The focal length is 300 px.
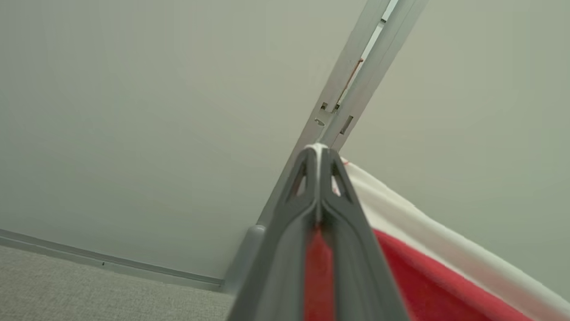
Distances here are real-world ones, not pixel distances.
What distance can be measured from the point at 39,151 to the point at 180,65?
0.269 m

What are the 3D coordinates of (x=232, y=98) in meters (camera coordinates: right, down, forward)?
(-0.079, -0.094, 0.452)

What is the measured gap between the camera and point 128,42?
41.1 centimetres

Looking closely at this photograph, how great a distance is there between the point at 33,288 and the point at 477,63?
0.578m

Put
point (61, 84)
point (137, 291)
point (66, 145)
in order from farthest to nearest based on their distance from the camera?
point (66, 145) > point (61, 84) > point (137, 291)

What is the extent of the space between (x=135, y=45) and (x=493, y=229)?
0.736 m

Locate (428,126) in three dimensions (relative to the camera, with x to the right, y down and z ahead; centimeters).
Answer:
(24.1, -5.7, 48.3)

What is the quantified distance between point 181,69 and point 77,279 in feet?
0.963

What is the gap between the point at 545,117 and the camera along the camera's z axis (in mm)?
481

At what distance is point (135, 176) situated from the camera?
0.508m

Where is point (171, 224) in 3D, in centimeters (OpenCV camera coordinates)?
(-20.3, 11.3, 55.6)

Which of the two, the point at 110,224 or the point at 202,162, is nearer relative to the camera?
the point at 202,162

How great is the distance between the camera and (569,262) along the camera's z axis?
66.3 cm

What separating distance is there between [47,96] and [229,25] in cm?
28.6

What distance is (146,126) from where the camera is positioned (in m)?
0.469

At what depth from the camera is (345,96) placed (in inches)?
17.97

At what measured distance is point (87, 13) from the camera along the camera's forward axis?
392 millimetres

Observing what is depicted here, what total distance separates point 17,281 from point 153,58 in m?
0.306

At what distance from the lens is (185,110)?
1.507 feet

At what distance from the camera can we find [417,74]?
44.2 centimetres

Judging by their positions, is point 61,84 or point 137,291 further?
point 61,84

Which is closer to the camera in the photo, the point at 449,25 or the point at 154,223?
the point at 449,25

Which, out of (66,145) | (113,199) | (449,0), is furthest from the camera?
(113,199)
